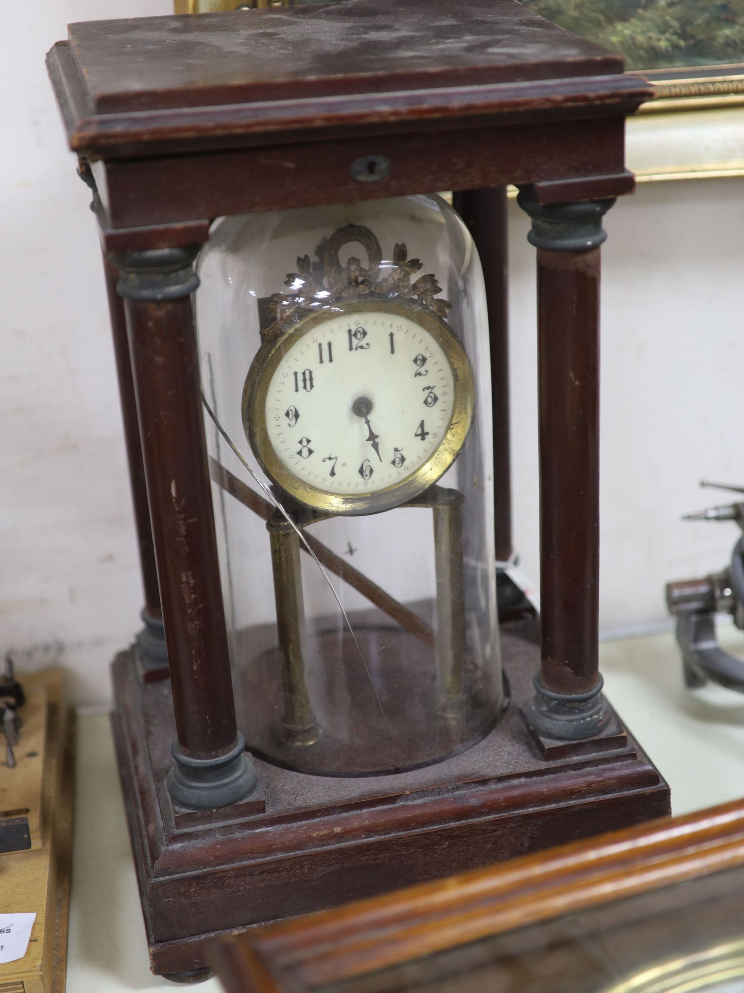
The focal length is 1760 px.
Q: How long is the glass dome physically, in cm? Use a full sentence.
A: The physical length of the glass dome comes to roughly 26.8 cm.
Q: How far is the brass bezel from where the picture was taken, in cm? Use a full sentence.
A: The z-distance from the camera to the brass bezel is 82.4 cm.
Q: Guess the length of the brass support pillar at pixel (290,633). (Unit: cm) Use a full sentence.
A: At full length, the brass support pillar at pixel (290,633) measures close to 11.3 cm.
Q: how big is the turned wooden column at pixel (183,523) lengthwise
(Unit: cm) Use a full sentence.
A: From one end to the other, the turned wooden column at pixel (183,523) is roughly 24.5 cm.
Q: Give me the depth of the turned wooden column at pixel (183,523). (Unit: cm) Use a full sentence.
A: Measured from the camera, the turned wooden column at pixel (183,523) is 76.8 cm away.
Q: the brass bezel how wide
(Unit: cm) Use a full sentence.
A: A grasp on the brass bezel requires a jaw opening of about 10.7 cm.
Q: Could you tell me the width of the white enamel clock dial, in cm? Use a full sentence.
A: The real width of the white enamel clock dial is roughly 8.8 cm.
